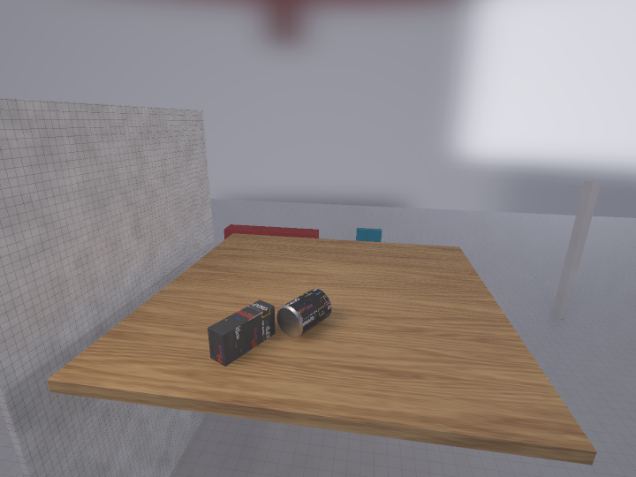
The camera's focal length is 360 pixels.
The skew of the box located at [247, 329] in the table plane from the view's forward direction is 36°.
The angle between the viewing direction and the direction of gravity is 72°.
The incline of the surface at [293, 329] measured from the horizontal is 90°.
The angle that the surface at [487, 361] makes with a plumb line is 90°.
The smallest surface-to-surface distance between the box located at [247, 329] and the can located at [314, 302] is 0.8 cm.
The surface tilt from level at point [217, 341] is 90°.
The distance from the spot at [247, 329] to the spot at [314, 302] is 15.5 cm.
